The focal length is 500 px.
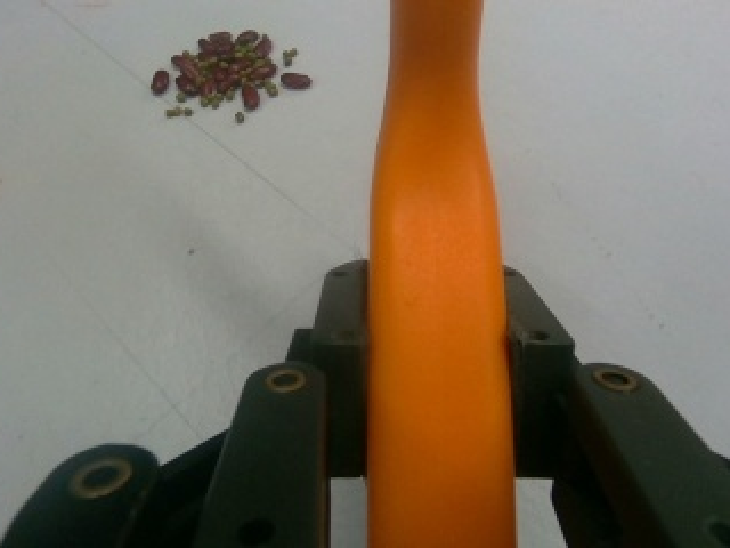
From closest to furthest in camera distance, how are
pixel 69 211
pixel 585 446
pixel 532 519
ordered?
pixel 585 446 → pixel 532 519 → pixel 69 211

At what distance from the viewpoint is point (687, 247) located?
0.672 ft

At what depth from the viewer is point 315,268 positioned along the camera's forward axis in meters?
0.208

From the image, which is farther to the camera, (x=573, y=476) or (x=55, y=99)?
(x=55, y=99)

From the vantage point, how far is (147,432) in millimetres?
179

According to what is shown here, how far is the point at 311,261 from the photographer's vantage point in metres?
0.210

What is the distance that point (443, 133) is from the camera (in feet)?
0.296

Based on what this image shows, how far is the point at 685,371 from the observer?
18.0 cm

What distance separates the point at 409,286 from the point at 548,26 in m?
0.262

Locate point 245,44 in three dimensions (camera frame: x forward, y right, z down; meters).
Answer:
(0.278, -0.067, -0.129)

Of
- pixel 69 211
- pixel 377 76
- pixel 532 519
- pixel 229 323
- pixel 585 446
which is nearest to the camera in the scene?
pixel 585 446

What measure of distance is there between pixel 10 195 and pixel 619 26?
1.085 feet

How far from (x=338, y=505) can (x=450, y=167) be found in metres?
0.125

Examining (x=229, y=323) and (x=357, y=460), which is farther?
(x=229, y=323)

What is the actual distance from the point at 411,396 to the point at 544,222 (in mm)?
161

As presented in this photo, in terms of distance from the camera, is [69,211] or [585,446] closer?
[585,446]

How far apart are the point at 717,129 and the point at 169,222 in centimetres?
26.3

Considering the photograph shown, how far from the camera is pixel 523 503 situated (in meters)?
0.164

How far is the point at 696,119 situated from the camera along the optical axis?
0.785 feet

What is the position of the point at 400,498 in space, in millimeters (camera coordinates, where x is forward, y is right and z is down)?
(71, 5, 32)

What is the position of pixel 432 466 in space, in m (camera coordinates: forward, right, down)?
(0.072, 0.010, 0.028)

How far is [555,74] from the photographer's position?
0.259m

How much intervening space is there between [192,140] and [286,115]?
0.157 ft
